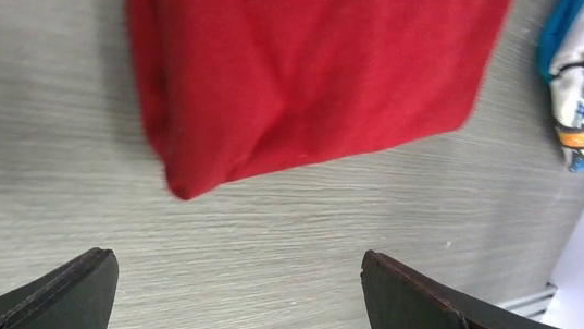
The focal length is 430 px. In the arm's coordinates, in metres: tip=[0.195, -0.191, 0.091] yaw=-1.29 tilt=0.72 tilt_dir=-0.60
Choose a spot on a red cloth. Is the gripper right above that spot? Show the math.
Red cloth: at (284, 56)
Where the gripper would land: (147, 187)
Offset right in the image ~ 0.063 m
Offset up in the image ~ 0.060 m
Image right, in the arm's axes = (cos(yaw), sin(yaw)) = (cos(-1.29), sin(-1.29)) = (0.277, -0.961)
Image up, in the arm's axes = (-sin(yaw), cos(yaw)) = (0.961, 0.277)
Move = offset right * image right + offset up * image up = 0.063 * (0.277, -0.961) + 0.060 * (0.961, 0.277) = (0.075, -0.044) m
Target = tip + move = (0.195, -0.191) + (0.075, -0.044) = (0.270, -0.235) m
Distance to move = sqrt(0.075**2 + (-0.044)**2) = 0.087 m
Lined up (within 0.02 m)? 0.087 >= 0.02, so no
